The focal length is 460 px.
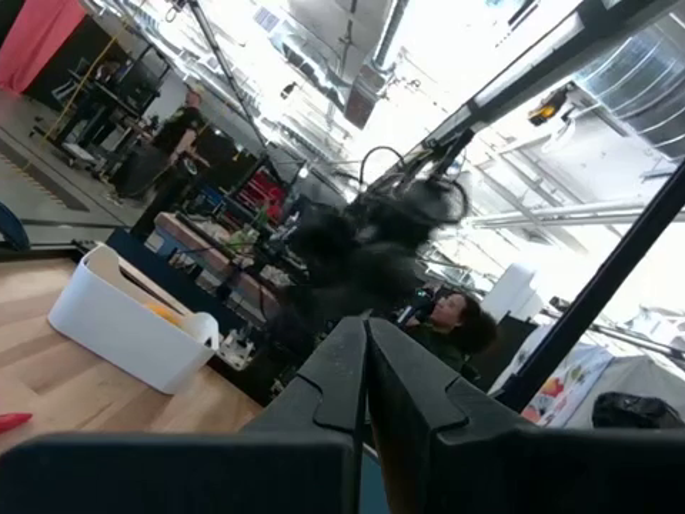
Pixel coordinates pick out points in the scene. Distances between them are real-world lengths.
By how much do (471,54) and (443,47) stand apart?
327 mm

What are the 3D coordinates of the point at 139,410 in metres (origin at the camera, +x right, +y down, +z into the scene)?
(-0.223, 0.168, 0.495)

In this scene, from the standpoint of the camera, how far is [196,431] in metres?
0.543

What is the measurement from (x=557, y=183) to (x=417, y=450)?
185.49 inches

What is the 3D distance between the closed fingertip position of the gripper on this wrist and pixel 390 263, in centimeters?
33.1

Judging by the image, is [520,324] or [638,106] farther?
[520,324]

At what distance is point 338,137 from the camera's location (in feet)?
16.745

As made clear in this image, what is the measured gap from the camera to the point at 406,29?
3808 mm

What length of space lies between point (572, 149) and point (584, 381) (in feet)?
5.987

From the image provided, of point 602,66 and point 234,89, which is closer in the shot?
point 602,66

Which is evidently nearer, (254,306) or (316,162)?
(254,306)

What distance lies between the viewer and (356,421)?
6.1 centimetres

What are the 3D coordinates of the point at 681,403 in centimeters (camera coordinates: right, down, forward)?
(181.9, 78.7, 251.6)

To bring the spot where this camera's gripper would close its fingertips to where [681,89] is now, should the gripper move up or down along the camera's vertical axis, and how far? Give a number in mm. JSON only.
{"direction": "up", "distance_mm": 835}

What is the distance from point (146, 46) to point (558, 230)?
4578 millimetres

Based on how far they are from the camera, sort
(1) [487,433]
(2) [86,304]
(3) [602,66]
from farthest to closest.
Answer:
(3) [602,66] > (2) [86,304] > (1) [487,433]

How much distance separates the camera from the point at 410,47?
12.995 ft

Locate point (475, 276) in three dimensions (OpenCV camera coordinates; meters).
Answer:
(1.440, 0.210, 5.065)

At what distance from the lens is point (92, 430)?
1.363 feet

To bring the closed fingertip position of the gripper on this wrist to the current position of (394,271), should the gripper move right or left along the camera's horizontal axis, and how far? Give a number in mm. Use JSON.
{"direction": "right", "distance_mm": 42}

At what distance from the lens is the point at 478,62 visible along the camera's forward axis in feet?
11.212

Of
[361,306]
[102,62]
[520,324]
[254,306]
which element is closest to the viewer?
[361,306]

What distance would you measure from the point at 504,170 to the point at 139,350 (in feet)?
15.395

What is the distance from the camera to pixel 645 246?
77.5 centimetres

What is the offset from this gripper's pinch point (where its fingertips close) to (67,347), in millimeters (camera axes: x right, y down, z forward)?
(-313, 81, 391)

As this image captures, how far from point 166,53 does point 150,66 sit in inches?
8.30

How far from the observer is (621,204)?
3666mm
